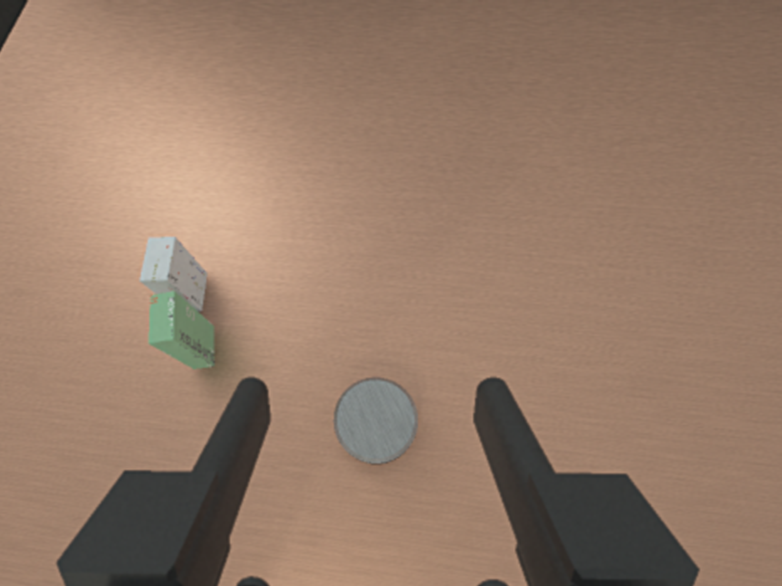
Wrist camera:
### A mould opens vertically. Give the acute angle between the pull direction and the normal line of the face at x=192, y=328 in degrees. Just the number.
90

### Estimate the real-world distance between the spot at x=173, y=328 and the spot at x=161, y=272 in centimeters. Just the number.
7.2

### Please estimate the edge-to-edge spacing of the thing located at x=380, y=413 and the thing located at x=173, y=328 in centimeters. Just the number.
15.2

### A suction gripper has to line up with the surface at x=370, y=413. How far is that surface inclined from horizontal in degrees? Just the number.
0

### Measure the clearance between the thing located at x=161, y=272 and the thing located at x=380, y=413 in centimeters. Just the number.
20.3

